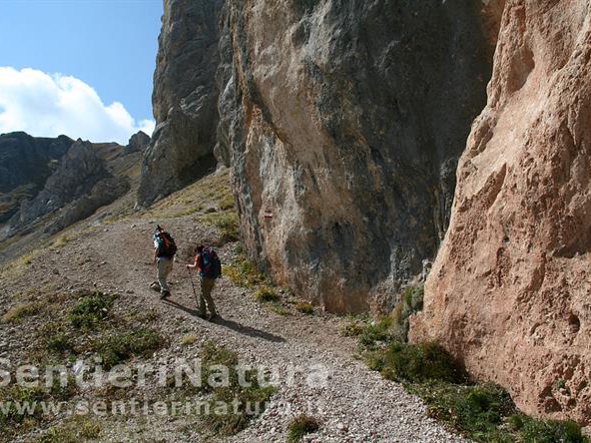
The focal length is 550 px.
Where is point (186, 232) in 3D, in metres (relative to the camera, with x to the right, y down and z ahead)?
(-5.51, 0.58, 27.63)

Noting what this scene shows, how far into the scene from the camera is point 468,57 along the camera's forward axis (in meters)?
14.4

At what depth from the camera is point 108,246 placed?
1023 inches

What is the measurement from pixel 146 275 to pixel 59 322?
521 centimetres

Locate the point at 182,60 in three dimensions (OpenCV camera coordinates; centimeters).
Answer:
(-1342, -1908, 6498)

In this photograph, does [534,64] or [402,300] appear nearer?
[534,64]

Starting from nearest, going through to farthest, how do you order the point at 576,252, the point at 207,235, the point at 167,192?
the point at 576,252 → the point at 207,235 → the point at 167,192

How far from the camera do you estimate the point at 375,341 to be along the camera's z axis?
1483 centimetres

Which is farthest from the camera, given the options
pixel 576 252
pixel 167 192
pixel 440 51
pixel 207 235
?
pixel 167 192

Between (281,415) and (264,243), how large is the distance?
11873 millimetres

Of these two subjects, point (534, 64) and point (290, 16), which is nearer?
point (534, 64)

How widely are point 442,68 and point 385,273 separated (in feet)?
19.8

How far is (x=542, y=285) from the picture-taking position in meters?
9.56

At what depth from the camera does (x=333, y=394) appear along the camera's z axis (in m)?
11.5

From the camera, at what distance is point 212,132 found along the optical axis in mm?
60202

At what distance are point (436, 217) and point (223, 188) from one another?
30211mm

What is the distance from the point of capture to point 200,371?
13.3 meters

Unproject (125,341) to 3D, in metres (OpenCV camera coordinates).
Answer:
(-4.78, 3.38, 15.38)

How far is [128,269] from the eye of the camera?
2242 cm

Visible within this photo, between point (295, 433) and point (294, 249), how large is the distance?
10462 millimetres

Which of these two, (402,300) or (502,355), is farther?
(402,300)

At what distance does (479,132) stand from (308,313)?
8579 millimetres

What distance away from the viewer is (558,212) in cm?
928
